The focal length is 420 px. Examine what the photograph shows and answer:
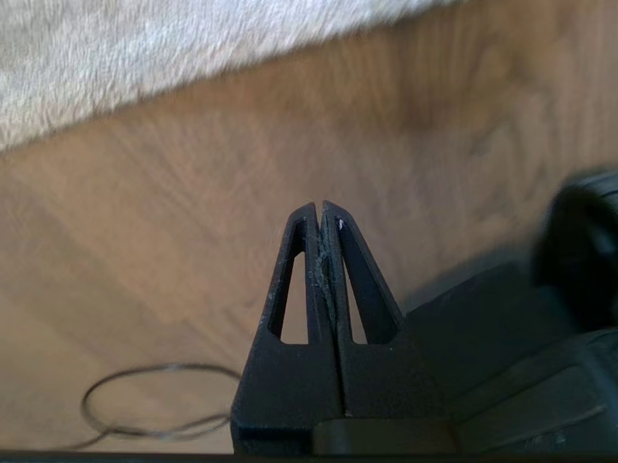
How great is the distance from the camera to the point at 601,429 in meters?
0.268

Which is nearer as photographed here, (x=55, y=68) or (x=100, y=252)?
(x=55, y=68)

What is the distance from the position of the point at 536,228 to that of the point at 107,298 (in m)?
0.508

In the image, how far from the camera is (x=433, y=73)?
33.9cm

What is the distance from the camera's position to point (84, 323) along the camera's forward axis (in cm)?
51.1

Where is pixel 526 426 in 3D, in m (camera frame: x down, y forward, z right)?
(0.136, 0.296, 0.151)

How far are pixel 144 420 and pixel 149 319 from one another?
329mm

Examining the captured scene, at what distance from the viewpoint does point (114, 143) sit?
1.115 ft

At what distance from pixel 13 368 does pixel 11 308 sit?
154mm

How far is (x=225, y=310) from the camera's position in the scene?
1.730ft

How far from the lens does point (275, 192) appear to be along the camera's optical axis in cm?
40.3

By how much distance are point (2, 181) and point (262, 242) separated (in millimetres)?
248

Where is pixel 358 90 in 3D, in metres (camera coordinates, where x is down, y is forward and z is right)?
(-0.113, 0.341, 0.039)

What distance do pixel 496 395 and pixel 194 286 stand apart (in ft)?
1.082

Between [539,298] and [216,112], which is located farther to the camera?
[539,298]

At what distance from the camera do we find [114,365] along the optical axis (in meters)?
0.590

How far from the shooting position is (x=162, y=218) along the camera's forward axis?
0.405m

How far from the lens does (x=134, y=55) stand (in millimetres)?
284

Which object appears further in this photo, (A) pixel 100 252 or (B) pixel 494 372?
(A) pixel 100 252

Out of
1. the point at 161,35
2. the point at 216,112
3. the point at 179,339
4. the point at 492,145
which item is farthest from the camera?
the point at 179,339

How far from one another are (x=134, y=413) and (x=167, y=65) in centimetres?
64.1

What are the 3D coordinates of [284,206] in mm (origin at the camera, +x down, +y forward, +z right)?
(-24, 418, -26)

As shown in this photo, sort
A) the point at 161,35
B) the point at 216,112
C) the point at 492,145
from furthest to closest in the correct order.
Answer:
the point at 492,145 > the point at 216,112 > the point at 161,35
